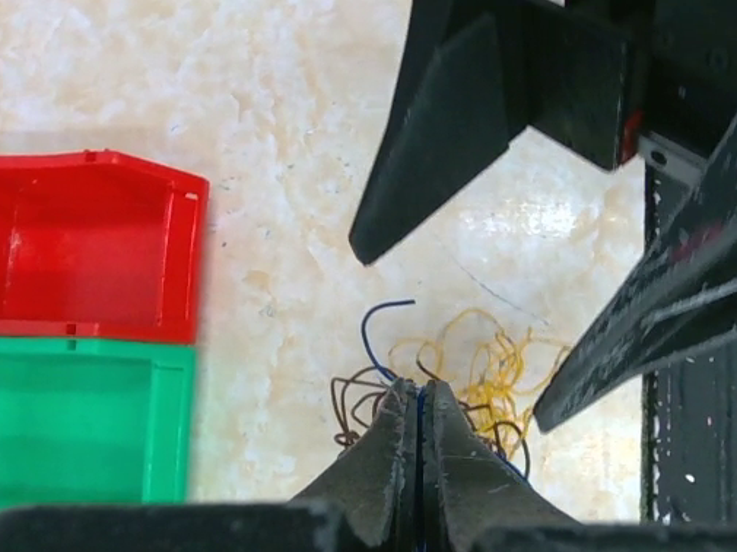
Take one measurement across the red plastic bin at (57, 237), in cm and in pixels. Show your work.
True size ≈ 11.9 cm
Edges: (49, 335), (56, 154)
Size in pixels = √((56 − 49)² + (335 − 154)²) = 181 px
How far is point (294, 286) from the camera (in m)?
0.462
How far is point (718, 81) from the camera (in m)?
0.151
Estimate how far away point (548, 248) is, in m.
0.446
